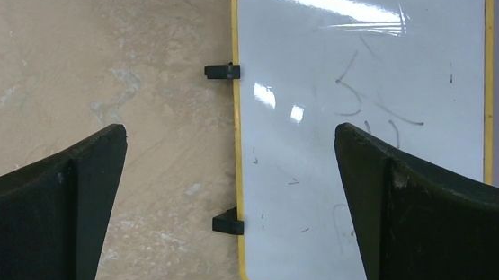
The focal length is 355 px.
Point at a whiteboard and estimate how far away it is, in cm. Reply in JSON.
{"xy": [361, 115], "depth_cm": 30.4}
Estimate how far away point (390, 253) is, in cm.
9.8
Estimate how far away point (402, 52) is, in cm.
29.1
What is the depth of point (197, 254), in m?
0.356
